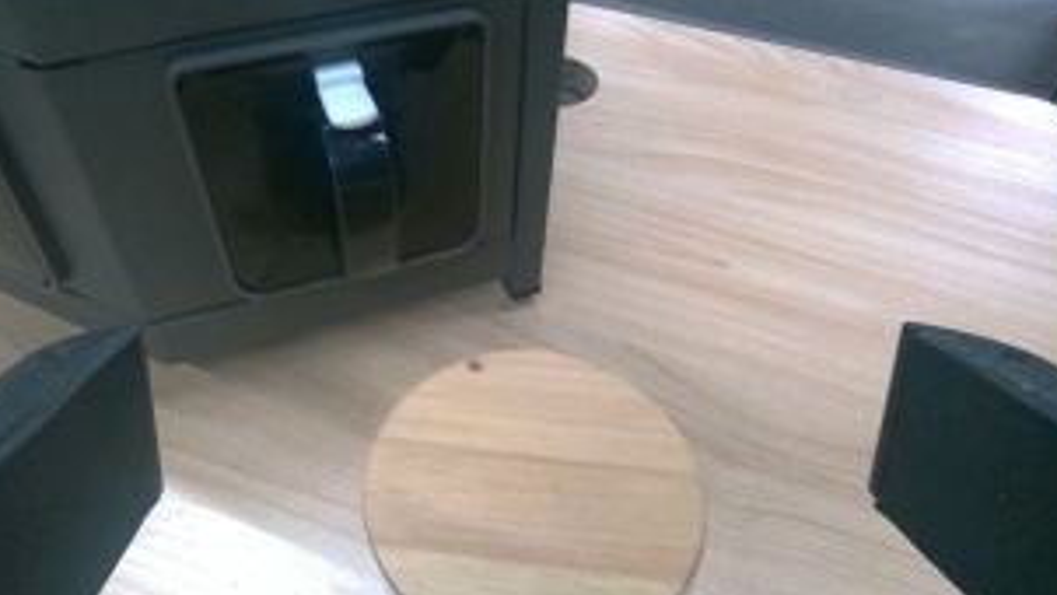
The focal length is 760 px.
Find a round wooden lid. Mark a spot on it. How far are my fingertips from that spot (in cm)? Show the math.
Where the fingertips would meet: pixel (507, 341), depth ≈ 11.2 cm
Round wooden lid: pixel (530, 502), depth ≈ 13.5 cm
Forward = object depth - fingertip depth = 13.5 - 11.2 = 2.3 cm
Right of the fingertips ≈ 0.6 cm
Down from the fingertips ≈ 3.0 cm
Distance = sqrt(forward^2 + right^2 + down^2) = sqrt(2.3^2 + 0.6^2 + 3.0^2) = 3.8 cm
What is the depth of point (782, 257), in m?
0.28
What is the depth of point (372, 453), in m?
0.14
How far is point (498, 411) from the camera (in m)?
0.15
